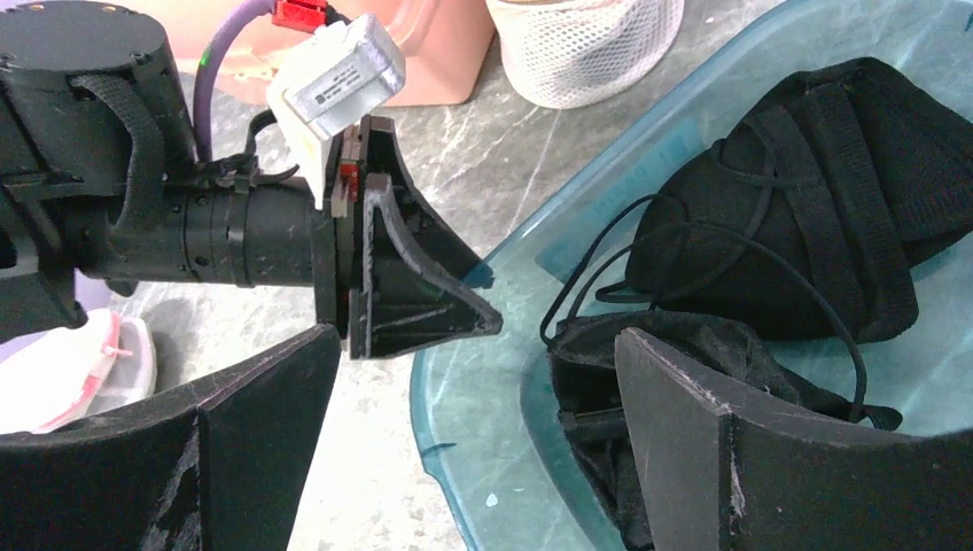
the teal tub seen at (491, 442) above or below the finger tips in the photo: Below.
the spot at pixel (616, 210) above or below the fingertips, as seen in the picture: Above.
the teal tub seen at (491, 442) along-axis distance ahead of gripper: 58 mm.
